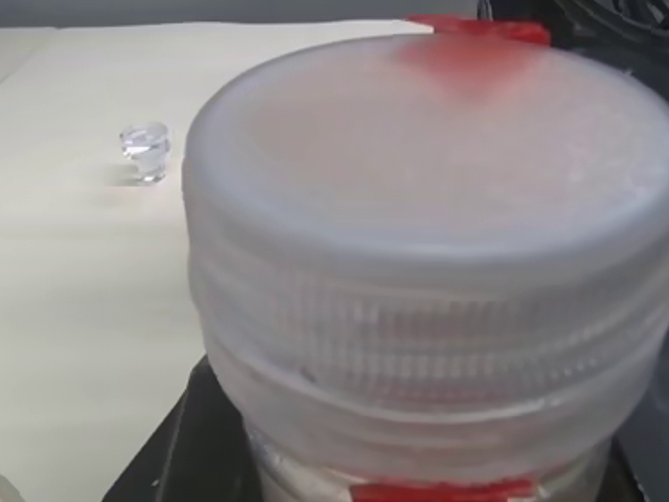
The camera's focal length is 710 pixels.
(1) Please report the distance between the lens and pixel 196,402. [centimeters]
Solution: 6.7 cm
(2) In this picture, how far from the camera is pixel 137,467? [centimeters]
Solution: 6.3 cm
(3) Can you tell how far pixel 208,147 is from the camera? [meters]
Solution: 0.057 m
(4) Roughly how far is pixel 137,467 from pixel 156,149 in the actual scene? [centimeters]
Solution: 39.4 cm
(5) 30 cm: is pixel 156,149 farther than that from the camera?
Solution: yep
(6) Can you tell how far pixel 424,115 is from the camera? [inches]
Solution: 2.3 in
